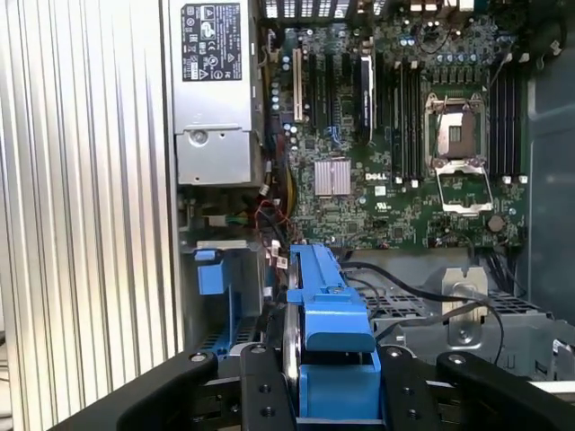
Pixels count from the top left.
the surface at (106, 359) distance from lens: 19 inches
camera depth of the grey power supply box near (211, 91): 12 inches
the surface at (529, 285) camera range: 18 inches
the surface at (351, 417) distance from viewpoint: 3 inches
camera depth of the green motherboard near (404, 162): 17 inches
estimated depth of the surface at (405, 190): 17 inches
